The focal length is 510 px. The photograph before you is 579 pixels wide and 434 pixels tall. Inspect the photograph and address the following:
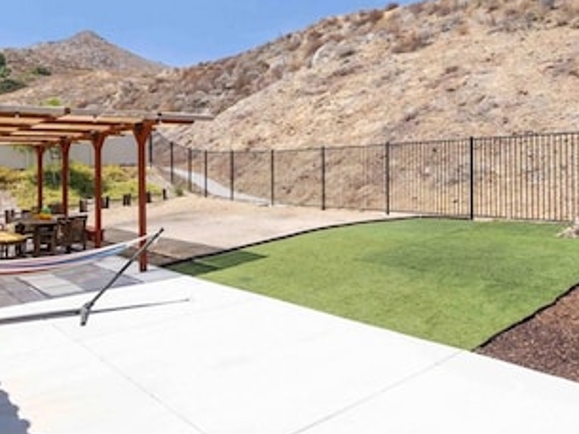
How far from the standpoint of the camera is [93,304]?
6.34 m

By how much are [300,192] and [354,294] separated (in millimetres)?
12827

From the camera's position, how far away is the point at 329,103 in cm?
2362

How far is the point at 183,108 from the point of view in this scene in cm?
3631

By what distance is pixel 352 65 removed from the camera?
26.4 metres

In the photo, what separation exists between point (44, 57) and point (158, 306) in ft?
220

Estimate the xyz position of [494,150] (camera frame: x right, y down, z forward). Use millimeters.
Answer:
(6456, -2050, 15103)

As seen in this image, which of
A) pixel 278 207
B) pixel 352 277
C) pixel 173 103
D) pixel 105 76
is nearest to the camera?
pixel 352 277

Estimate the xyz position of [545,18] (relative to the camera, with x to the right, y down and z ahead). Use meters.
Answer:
(12.37, -9.56, 22.02)

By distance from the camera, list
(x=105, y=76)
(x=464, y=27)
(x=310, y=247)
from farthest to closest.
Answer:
(x=105, y=76)
(x=464, y=27)
(x=310, y=247)

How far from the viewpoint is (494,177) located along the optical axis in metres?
14.6

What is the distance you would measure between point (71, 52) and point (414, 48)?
64069 mm

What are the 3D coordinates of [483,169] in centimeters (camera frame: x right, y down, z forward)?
(603, -144, 1504)

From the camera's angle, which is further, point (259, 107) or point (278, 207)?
point (259, 107)

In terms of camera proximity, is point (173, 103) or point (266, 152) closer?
point (266, 152)

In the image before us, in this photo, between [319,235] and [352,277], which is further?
[319,235]

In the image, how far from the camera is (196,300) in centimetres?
657

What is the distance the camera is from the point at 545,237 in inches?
308

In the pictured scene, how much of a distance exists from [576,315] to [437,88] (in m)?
17.0

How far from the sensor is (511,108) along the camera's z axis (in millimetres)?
16579

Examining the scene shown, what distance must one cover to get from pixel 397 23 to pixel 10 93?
34.2 meters

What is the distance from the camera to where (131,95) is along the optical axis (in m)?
40.7

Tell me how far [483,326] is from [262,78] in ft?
101
